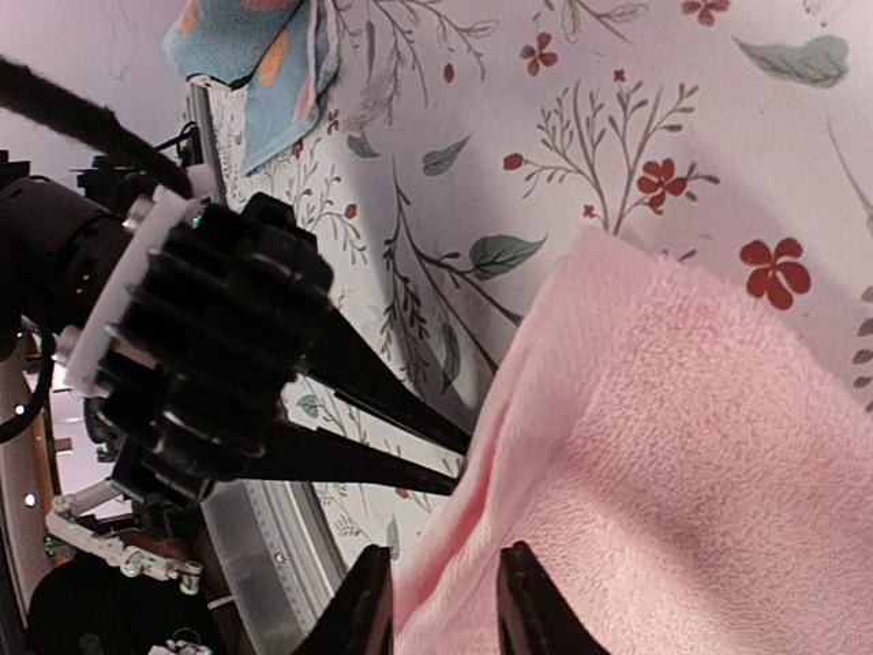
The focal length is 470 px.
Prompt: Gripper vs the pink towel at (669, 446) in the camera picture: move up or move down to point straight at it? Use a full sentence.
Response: Seen from the hand camera, aiming at the pink towel at (669, 446) calls for a shift up.

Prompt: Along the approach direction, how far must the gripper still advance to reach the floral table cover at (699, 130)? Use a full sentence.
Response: The gripper's remaining advance to be level with the floral table cover at (699, 130) is 41 mm.

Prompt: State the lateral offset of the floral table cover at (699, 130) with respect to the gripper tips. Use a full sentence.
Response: I need to move sideways to line up with the floral table cover at (699, 130), and the move is 61 mm to the right.

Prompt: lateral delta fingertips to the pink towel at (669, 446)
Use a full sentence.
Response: In the left-right direction, the pink towel at (669, 446) is displaced from the claw by 54 mm to the right.

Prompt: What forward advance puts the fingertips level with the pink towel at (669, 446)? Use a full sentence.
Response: The forward offset of the pink towel at (669, 446) from the gripper's fingertips along the gripper's pointing direction is 16 mm.

